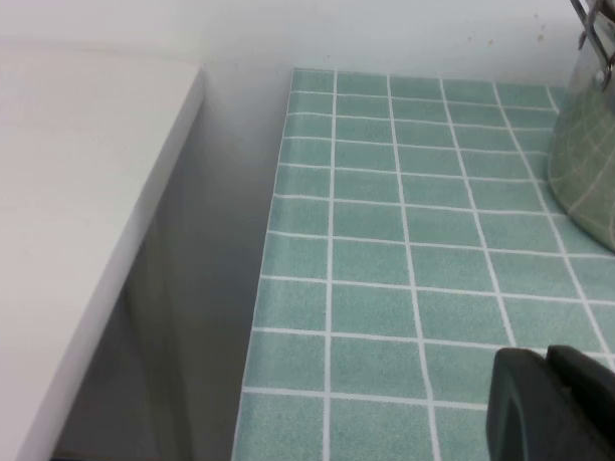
> Which of the point at x=115, y=106 and the point at x=466, y=425 is at the front, depth-wise?
point at x=466, y=425
> Which of the point at x=201, y=207 and the point at x=135, y=457 is at the front, depth-wise?
point at x=201, y=207
> Which of the point at x=478, y=91 and the point at x=457, y=263 is at the front, depth-wise?
point at x=457, y=263
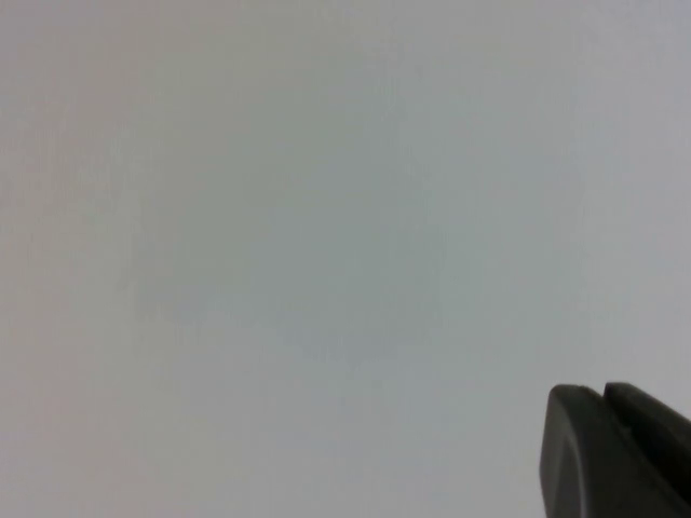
> Which of the point at x=563, y=479 and the point at x=18, y=176 is at the front, depth-wise?
point at x=563, y=479
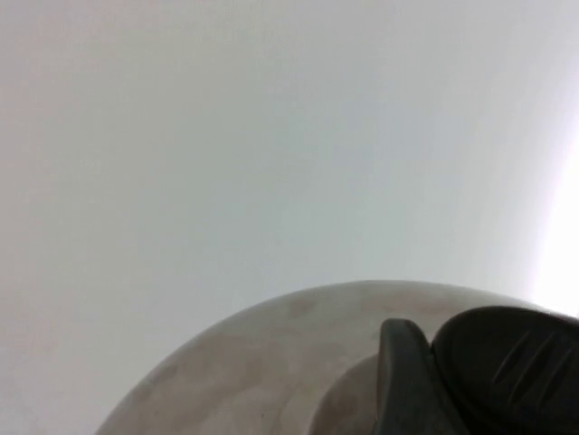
> Which of the point at x=27, y=84 and the point at x=107, y=239 is at the front, depth-wise?
point at x=27, y=84
